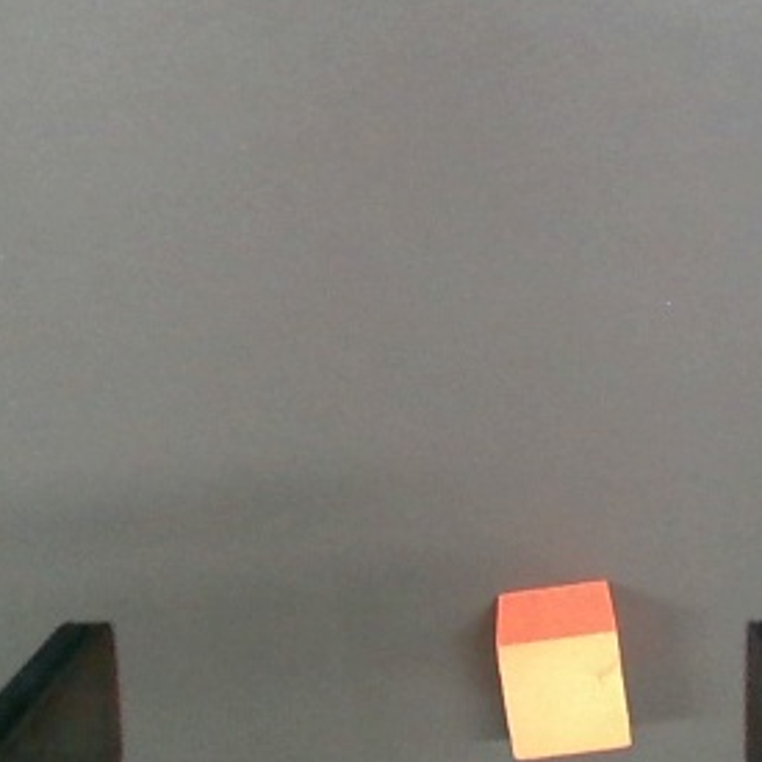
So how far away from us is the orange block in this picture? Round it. 0.55 meters.
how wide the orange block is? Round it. 0.06 meters.
